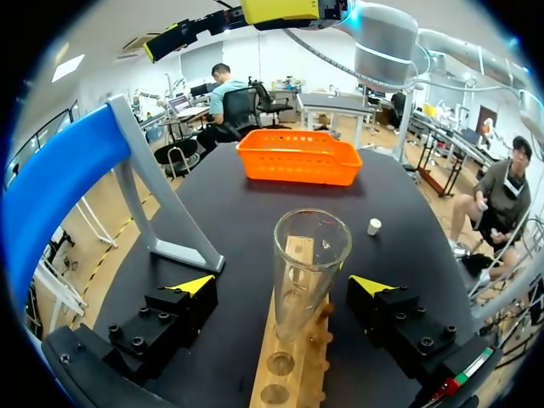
Which lies at a shorter distance from the camera: the point at x=210, y=73 or the point at x=278, y=348?
Answer:
The point at x=278, y=348.
Distance of the point at x=125, y=212 from the lens?
Answer:
5.1 ft.
4.2 ft: is the point at x=166, y=149 farther than that from the camera? (yes/no)
Answer:
No.
Along the viewing direction, how far away is the point at x=396, y=168?
Answer:
1.7 ft.
